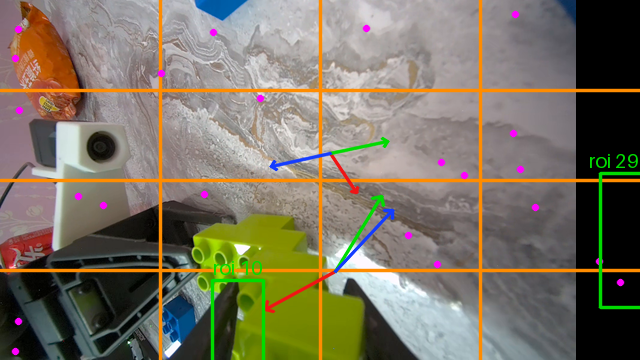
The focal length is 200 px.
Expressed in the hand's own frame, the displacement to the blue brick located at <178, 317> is 5 inches to the left, 6 inches down and 3 inches forward.
